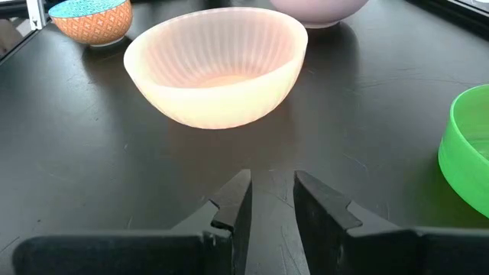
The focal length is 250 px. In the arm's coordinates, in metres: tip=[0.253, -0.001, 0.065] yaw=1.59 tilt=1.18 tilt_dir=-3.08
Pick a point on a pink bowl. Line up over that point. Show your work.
Pink bowl: pixel (218, 65)
Spot straight below the gripper: (271, 251)
Offset right in the image: about -0.049 m
Offset up in the image: about 0.213 m
Image right, in the arm's axes = (cos(yaw), sin(yaw)) = (cos(1.59), sin(1.59)) = (-0.019, 1.000)
Image up, in the arm's axes = (-sin(yaw), cos(yaw)) = (-1.000, -0.019)
Move = offset right * image right + offset up * image up = -0.049 * (-0.019, 1.000) + 0.213 * (-1.000, -0.019) = (-0.212, -0.053) m
Target = tip + move = (0.253, -0.001) + (-0.212, -0.053) = (0.041, -0.054) m
Distance to move = sqrt((-0.212)^2 + (-0.053)^2) = 0.219 m
Lined up already (within 0.02 m)? 0.219 >= 0.02, so no
